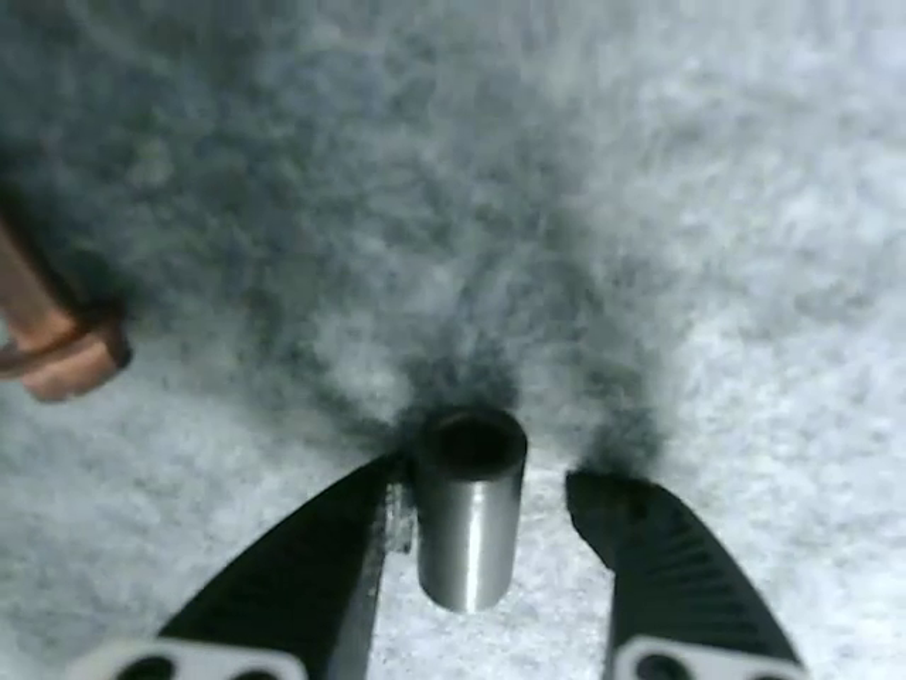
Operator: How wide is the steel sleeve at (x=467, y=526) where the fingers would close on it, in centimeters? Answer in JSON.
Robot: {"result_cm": 1.7}
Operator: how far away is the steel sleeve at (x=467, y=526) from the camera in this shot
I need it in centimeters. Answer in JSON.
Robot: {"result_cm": 9.6}
